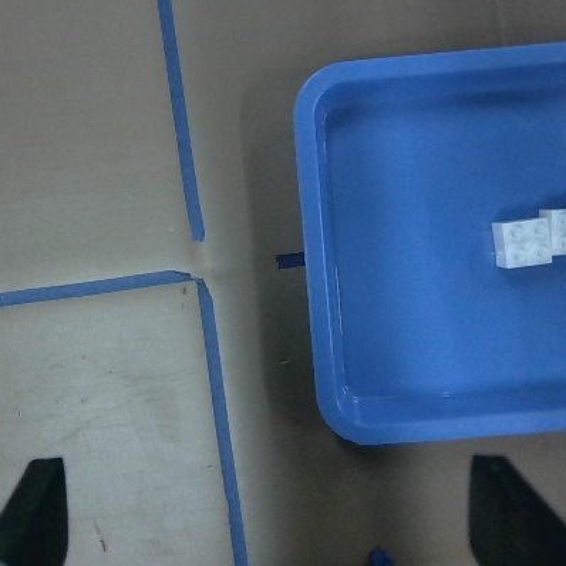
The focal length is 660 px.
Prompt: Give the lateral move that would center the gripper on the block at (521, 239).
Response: Right by 19.6 cm

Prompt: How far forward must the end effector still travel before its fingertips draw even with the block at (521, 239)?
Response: 30.7 cm

